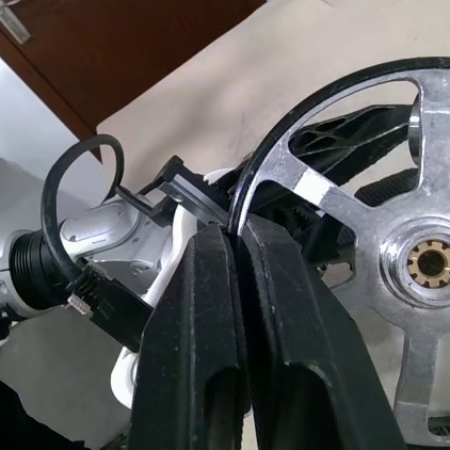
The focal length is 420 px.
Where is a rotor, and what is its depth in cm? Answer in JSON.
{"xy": [413, 259], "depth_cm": 9.6}
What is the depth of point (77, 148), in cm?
22.8
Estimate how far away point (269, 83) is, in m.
0.521
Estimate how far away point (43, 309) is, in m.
0.280
